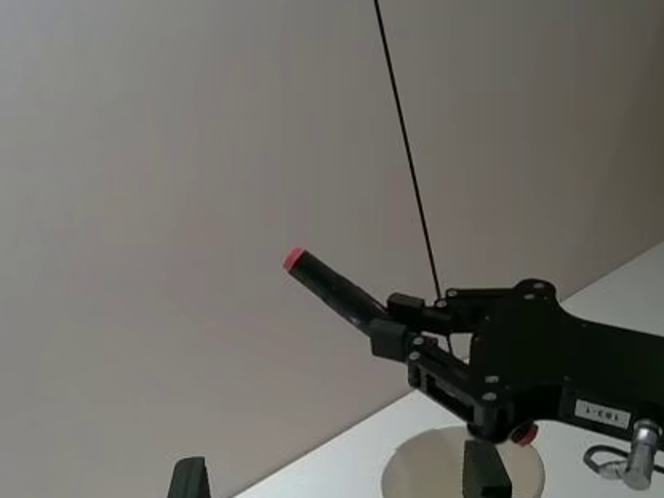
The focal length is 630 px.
The spot at (x=143, y=165) appears at a camera distance of forty-six centimetres.
Between the spot at (x=212, y=170) and the spot at (x=2, y=223), the object deeper in the scene is the spot at (x=212, y=170).
Of the spot at (x=357, y=159) and the spot at (x=135, y=308), the shallower in depth is the spot at (x=135, y=308).
In this image, the depth of the spot at (x=570, y=444) is roughly forty-nine centimetres.
Seen from the camera, the spot at (x=344, y=8) lies at a depth of fifty-one centimetres.
